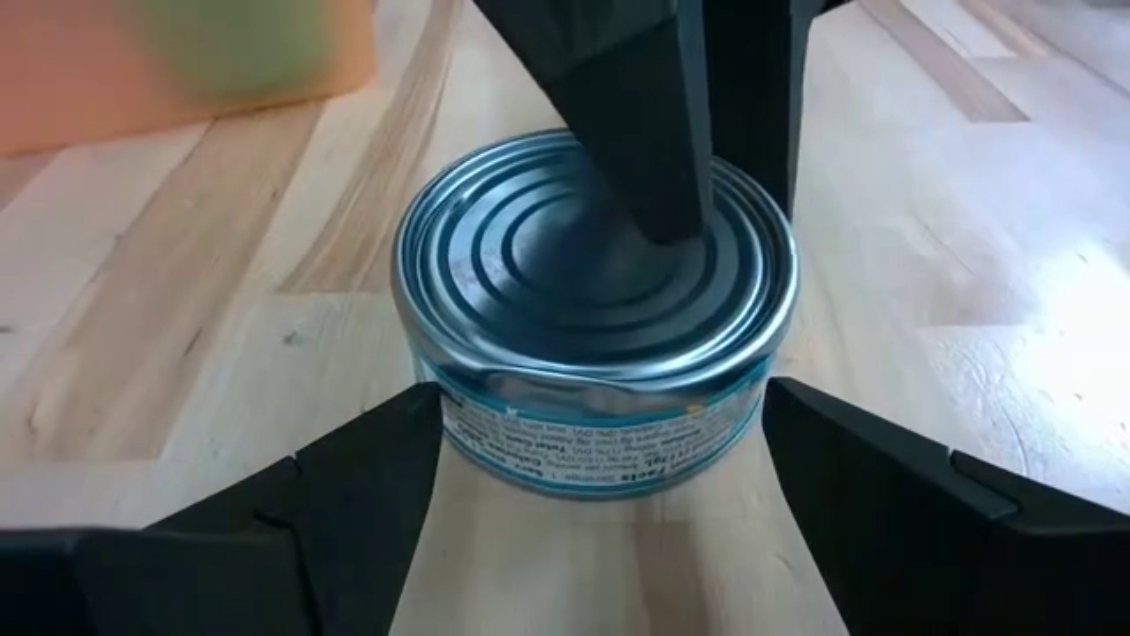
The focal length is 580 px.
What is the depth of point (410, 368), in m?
0.14
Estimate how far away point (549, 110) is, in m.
0.22
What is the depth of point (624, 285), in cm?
10.7
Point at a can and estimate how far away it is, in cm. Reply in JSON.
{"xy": [594, 336], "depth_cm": 9.9}
